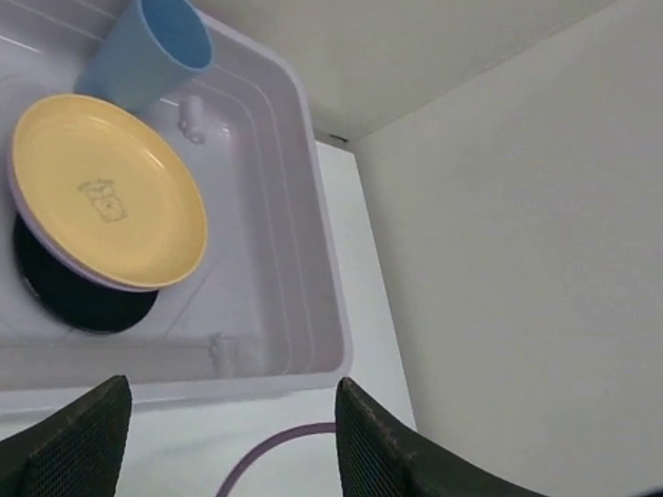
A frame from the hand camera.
[request] tool tip to the black plate seen at (87, 306), distance please
Report lengths in inches. A rough figure will do. Say it as you would aloud.
[reply] Fifteen inches.
[request] How far to go forward till I'm level with the pale orange plate seen at (106, 192)? Report lengths in inches. A rough figure will do. Say it as you would aloud.
[reply] Fourteen inches.
[request] You're trying to reach the blue cup. Move left or right?
[reply] Left.
[request] remaining TCP advance to the blue cup? Report lengths in inches. A rough figure will do. Say it as you would aloud.
[reply] Sixteen inches.
[request] How far does the pale orange plate seen at (106, 192) sit to either side of the jaws? Report lengths in inches. A rough figure will do. Say it as you would aloud.
[reply] Left by five inches.
